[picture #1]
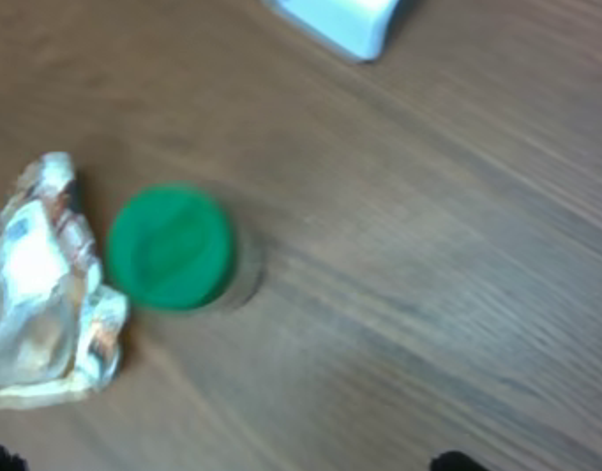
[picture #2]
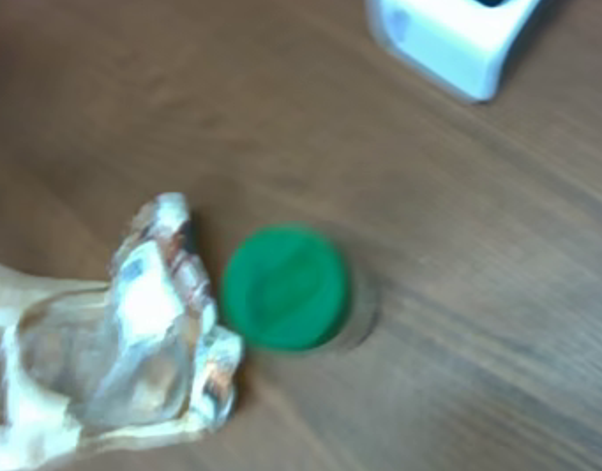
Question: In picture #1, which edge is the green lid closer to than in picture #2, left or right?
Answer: left

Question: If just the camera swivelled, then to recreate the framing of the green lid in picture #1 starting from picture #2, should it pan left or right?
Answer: right

